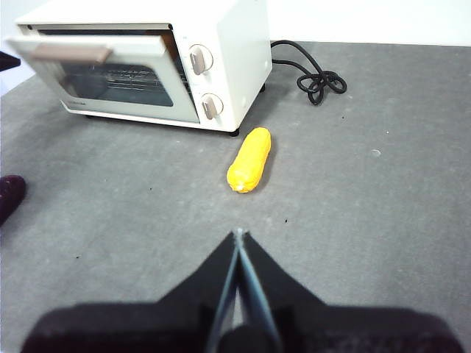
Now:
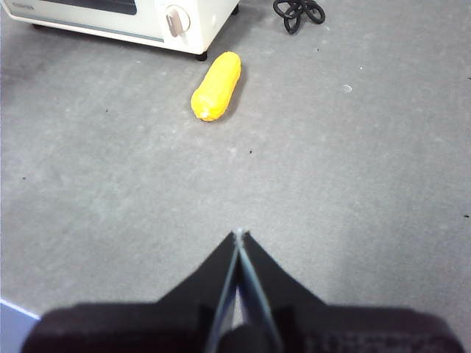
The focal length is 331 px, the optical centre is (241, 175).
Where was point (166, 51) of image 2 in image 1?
[202, 131]
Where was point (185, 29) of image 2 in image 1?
[219, 112]
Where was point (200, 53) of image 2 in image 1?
[233, 130]
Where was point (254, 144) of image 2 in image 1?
[288, 213]
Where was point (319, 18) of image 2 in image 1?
[341, 88]
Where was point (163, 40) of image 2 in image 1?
[199, 122]
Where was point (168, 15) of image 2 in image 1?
[203, 102]
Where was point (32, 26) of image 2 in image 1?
[85, 116]
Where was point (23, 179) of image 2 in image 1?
[77, 258]
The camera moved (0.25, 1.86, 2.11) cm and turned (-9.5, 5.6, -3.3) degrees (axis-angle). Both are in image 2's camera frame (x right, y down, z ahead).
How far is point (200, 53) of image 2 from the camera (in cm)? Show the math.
Same point in image 1: (233, 130)
Lens distortion: small
With the camera's turn undone = (233, 130) rotated by (9.5, -5.6, 3.3) degrees = (204, 70)
Disparity in y = 70 - 53 = 17 px
Pixels from centre = 70 - 175 = -105 px
Depth = (focal length * move down - pixels from centre * move ahead) / disparity = (331 * 1.86 - (-105) * 2.11) / 17 = (615.66 - (-221.55)) / 17 = 837.21 / 17 = 49.2 cm
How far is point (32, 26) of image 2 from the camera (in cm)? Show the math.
Same point in image 1: (85, 116)
Lens distortion: small
With the camera's turn undone = (85, 116) rotated by (9.5, -5.6, 3.3) degrees = (40, 41)
Disparity in y = 41 - 26 = 15 px
Pixels from centre = 41 - 175 = -134 px
Depth = (focal length * move down - pixels from centre * move ahead) / disparity = (331 * 1.86 - (-134) * 2.11) / 15 = (615.66 - (-282.74)) / 15 = 898.4 / 15 = 59.9 cm
